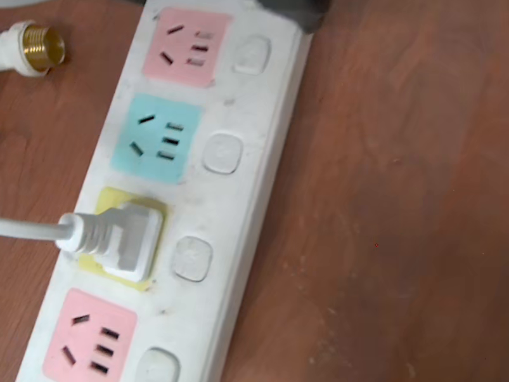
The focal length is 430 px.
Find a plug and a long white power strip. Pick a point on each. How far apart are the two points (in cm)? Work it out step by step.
Plug: at (116, 235), depth ≈ 15.5 cm
Long white power strip: at (124, 344), depth ≈ 16.0 cm
Difference across the image ≈ 3.8 cm
Depth difference = 16.0 - 15.5 = 0.5 cm
Straight-line distance = sqrt(difference across the image^2 + depth difference^2) = sqrt(3.8^2 + 0.5^2) = 3.8 cm
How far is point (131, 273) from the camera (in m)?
0.161
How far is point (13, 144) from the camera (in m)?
0.235
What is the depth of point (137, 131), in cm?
18.2
